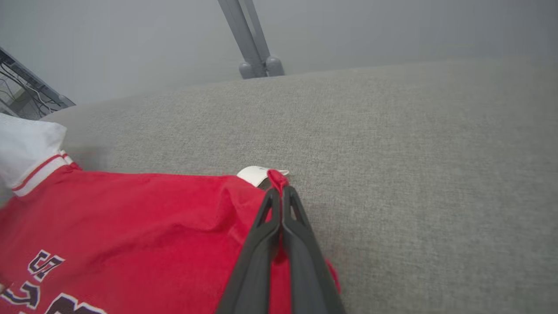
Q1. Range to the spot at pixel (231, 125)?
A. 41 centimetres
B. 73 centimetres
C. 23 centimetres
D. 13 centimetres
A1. C

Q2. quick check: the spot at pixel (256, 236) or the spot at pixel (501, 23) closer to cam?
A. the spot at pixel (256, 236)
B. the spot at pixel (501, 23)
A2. A

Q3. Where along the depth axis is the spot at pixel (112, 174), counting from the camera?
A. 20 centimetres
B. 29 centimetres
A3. A

